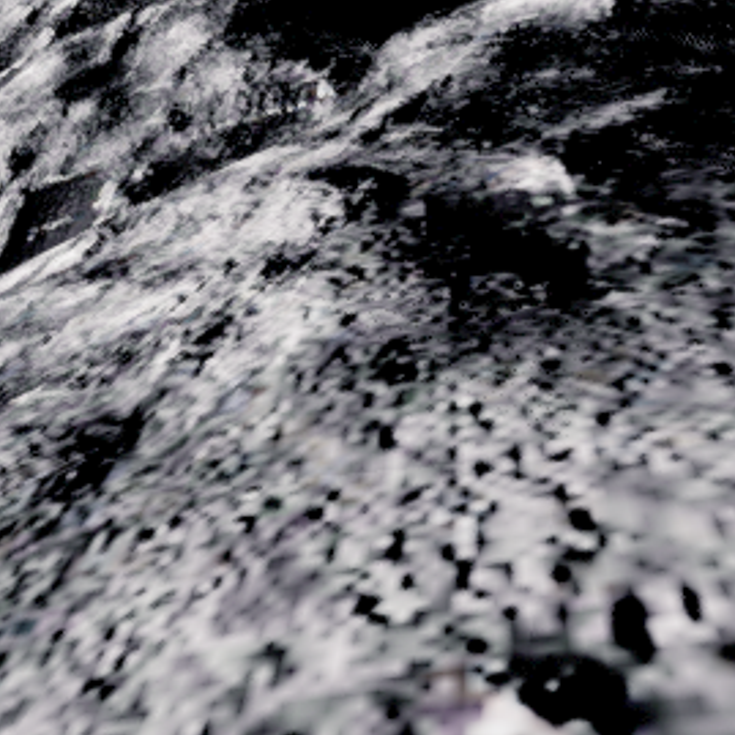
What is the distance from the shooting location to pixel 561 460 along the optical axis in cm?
109

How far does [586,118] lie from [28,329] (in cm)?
157

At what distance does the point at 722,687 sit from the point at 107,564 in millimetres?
795

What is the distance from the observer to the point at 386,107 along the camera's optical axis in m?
3.06

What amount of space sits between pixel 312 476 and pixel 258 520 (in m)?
0.11

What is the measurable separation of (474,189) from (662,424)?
3.41 feet

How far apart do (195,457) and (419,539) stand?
1.60 ft

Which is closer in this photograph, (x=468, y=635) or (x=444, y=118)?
(x=468, y=635)

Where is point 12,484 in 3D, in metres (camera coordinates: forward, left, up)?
(1.45, 0.61, -0.20)

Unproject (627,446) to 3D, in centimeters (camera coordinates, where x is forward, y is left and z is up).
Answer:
(108, -31, -10)

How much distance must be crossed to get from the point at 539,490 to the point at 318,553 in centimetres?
28

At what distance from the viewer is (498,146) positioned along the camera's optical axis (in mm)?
2330

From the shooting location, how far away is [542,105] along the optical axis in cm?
259

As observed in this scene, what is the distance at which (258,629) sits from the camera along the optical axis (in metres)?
0.95

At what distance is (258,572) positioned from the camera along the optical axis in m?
1.05

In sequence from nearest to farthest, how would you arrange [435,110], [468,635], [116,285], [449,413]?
[468,635] < [449,413] < [116,285] < [435,110]

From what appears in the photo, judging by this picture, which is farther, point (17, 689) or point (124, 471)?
point (124, 471)

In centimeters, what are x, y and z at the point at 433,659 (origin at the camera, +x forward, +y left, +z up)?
(83, -6, -29)

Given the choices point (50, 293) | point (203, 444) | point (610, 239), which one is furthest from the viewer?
point (50, 293)

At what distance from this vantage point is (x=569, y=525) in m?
0.97

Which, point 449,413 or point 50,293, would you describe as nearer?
point 449,413

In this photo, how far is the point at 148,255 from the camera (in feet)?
8.14

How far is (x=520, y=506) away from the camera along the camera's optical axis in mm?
1026
